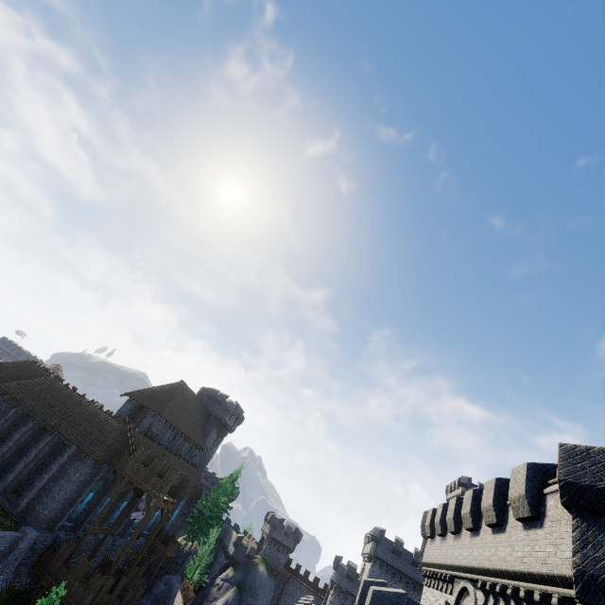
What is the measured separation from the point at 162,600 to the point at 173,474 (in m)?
24.7

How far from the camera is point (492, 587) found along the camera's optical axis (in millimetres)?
12312

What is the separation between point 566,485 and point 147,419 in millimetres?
40954

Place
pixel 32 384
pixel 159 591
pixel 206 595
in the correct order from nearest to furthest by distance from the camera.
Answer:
pixel 32 384 < pixel 159 591 < pixel 206 595

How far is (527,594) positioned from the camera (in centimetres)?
1003

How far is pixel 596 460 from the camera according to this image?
881 centimetres

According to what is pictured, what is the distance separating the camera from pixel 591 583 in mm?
7566

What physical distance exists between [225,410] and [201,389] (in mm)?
6307

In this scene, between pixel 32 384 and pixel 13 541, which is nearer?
pixel 13 541

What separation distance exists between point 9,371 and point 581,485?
53243mm

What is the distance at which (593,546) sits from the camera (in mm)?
7914

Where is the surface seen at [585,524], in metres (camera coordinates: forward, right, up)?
(8.29, 7.76, -6.07)

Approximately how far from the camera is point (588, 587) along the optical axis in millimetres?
7574

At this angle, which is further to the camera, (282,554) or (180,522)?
(282,554)

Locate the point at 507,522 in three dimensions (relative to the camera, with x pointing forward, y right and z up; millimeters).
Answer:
(12570, 8505, -9133)

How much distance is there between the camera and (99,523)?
99.9 feet

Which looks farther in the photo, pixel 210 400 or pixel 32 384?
pixel 210 400

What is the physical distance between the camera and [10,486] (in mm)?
26047

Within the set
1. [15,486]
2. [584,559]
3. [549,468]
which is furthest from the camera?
[15,486]

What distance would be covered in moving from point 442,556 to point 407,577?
119 feet

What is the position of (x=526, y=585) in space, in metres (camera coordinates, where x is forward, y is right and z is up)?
(10.11, 7.47, -9.46)

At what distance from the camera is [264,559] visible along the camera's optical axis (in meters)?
56.1

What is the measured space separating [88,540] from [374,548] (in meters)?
39.4
